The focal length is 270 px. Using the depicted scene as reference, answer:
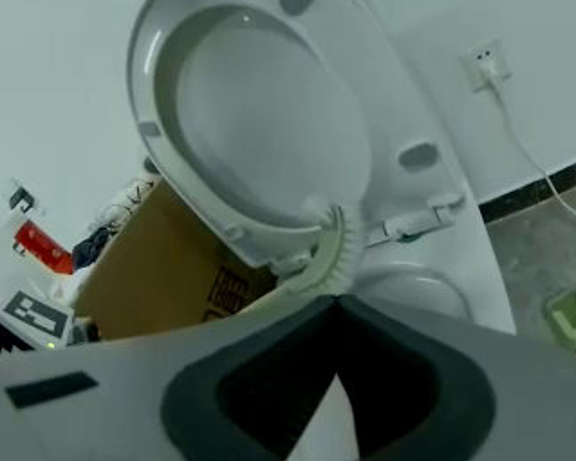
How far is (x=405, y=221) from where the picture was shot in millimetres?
322

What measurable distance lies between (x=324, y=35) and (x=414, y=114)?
0.368 feet

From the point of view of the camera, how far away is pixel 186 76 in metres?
0.284

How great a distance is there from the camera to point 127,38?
462 millimetres

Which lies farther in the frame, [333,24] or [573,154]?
[573,154]

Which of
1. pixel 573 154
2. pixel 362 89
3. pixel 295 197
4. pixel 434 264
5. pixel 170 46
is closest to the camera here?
pixel 362 89

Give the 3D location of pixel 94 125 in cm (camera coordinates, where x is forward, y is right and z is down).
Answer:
(68.7, -56.3, -26.0)

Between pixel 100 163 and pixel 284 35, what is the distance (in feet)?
2.775

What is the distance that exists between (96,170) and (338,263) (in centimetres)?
92.7

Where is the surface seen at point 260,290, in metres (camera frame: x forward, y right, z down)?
(0.597, -0.057, 0.125)

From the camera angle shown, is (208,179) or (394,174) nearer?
(394,174)

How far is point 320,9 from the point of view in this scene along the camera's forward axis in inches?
7.05

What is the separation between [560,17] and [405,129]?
41.5cm

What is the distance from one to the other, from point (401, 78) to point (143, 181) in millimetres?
561

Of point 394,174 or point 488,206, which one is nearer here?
point 394,174

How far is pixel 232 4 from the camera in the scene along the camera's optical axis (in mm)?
199

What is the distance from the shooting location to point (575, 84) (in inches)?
11.60

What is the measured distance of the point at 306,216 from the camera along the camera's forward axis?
378 millimetres

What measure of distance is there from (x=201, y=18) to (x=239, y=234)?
29.7 cm

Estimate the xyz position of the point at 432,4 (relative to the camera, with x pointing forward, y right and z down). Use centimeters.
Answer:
(28.8, 21.7, -34.5)

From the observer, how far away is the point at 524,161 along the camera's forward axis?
459 mm

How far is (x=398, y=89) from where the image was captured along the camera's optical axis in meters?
0.207

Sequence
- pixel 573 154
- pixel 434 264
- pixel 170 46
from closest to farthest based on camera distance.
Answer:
pixel 170 46
pixel 434 264
pixel 573 154
